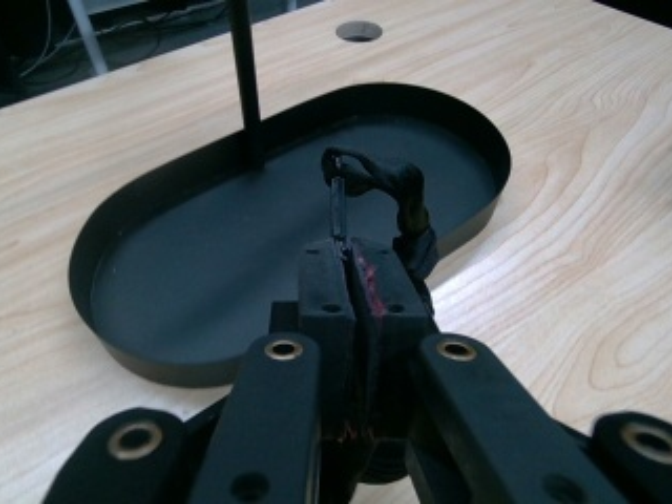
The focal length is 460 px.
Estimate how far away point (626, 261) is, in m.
0.28
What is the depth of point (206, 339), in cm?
25.3
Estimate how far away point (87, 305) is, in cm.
26.3
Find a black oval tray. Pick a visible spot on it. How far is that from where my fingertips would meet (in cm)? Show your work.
Where the fingertips would meet: at (337, 282), depth ~ 11.4 cm
Black oval tray: at (192, 240), depth ~ 29.9 cm
Forward = object depth - fingertip depth = 29.9 - 11.4 = 18.5 cm
Right of the fingertips ~ -7.9 cm
Down from the fingertips ~ -1.5 cm
Total distance = sqrt(forward**2 + right**2 + down**2) = sqrt(18.5**2 + (-7.9)**2 + (-1.5)**2) = 20.2 cm
